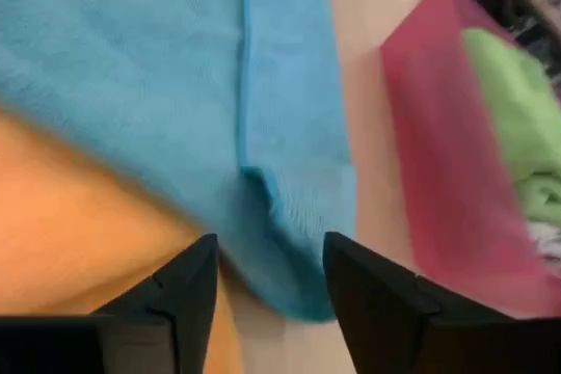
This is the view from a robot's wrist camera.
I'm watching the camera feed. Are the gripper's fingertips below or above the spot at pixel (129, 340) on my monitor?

above

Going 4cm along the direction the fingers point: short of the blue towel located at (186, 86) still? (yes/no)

yes

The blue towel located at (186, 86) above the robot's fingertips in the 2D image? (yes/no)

yes

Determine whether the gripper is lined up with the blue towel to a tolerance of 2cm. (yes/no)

no

